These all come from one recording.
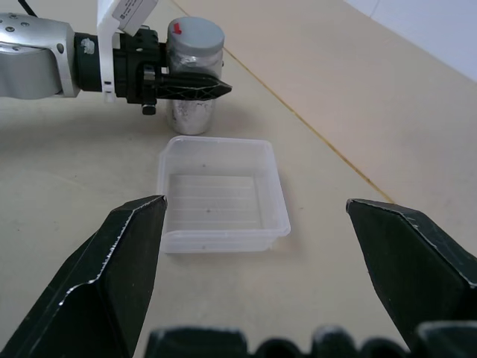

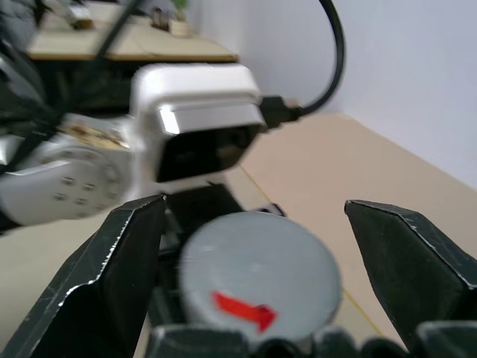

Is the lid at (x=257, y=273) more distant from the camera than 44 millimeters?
yes

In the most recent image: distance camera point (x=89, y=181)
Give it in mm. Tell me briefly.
Depth: 170 millimeters.

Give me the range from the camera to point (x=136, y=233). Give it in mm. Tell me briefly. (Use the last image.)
72 millimeters.

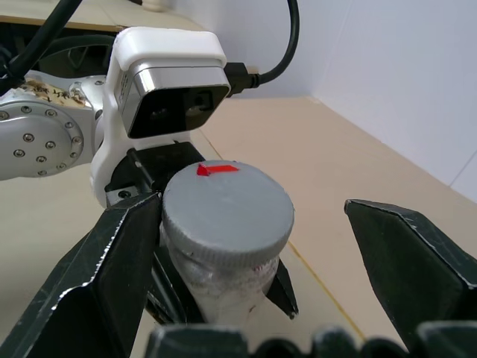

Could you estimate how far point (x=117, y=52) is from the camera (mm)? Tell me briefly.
I'd say 114 millimeters.

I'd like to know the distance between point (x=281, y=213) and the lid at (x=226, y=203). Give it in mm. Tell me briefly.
About 19 millimeters, straight-line.

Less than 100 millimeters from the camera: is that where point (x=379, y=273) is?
yes

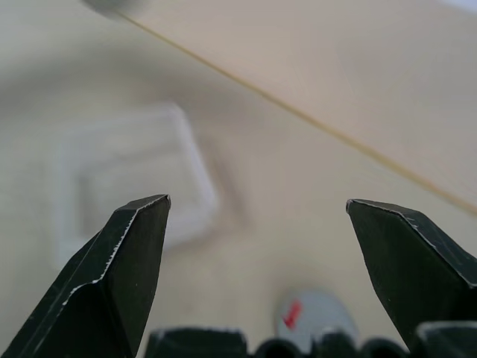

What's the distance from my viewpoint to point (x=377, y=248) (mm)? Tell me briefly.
85 millimeters or so.

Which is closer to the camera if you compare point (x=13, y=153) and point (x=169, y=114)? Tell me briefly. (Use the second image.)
Closer: point (x=169, y=114)

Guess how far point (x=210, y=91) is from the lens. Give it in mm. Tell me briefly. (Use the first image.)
Looks like 283 millimeters.

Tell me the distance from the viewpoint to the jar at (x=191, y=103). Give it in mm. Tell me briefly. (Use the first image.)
Estimated at 299 millimeters.

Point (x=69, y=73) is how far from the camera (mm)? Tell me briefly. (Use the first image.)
I'd say 243 millimeters.

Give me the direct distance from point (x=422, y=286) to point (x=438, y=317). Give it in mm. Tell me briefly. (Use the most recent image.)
That's roughly 7 millimeters.

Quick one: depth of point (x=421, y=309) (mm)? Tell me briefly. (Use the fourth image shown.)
Estimated at 67 millimeters.

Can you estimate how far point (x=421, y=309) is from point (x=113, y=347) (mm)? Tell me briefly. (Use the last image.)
About 70 millimeters apart.

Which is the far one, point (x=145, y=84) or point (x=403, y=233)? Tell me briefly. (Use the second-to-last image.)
Probably point (x=145, y=84).

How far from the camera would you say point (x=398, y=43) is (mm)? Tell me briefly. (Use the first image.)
605 millimeters.

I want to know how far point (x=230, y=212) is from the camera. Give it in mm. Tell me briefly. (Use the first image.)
I'd say 279 millimeters.

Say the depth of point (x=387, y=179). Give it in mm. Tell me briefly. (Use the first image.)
Looks like 344 millimeters.

